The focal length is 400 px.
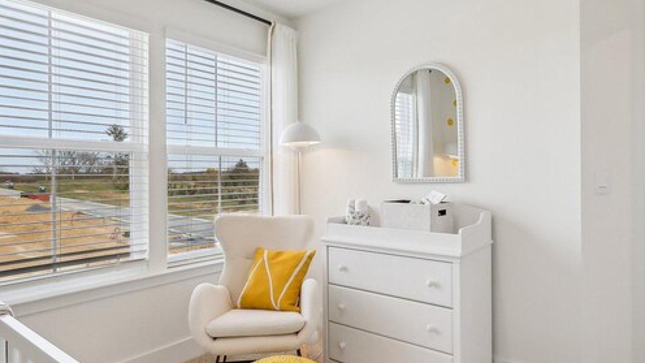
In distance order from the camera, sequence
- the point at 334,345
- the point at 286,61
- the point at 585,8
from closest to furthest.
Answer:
the point at 585,8, the point at 334,345, the point at 286,61

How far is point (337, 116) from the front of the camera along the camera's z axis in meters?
3.12

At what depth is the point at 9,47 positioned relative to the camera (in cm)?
203

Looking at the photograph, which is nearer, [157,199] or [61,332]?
[61,332]

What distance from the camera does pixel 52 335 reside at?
2.15 m

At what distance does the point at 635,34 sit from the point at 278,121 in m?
2.35

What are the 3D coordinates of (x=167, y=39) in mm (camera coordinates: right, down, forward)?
(-998, -918, 2636)

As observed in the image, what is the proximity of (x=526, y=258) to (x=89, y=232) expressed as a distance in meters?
2.46

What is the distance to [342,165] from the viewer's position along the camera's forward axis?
3.10 m

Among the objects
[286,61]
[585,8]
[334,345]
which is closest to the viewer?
[585,8]

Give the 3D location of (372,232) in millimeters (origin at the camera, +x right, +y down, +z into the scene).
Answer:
(293, 291, 2318)

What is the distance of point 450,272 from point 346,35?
6.37 feet

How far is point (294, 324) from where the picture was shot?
2.15 meters

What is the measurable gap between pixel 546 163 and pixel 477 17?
38.2 inches

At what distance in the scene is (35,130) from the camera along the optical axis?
7.00 ft

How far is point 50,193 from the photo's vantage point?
7.19ft

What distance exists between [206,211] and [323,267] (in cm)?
94

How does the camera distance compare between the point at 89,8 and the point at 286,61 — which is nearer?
the point at 89,8

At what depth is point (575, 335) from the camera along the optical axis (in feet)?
6.71

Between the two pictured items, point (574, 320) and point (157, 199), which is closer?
point (574, 320)

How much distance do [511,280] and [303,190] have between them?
1730 millimetres

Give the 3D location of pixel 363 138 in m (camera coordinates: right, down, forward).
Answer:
(0.31, -0.32, 2.96)

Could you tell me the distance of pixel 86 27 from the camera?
230 cm
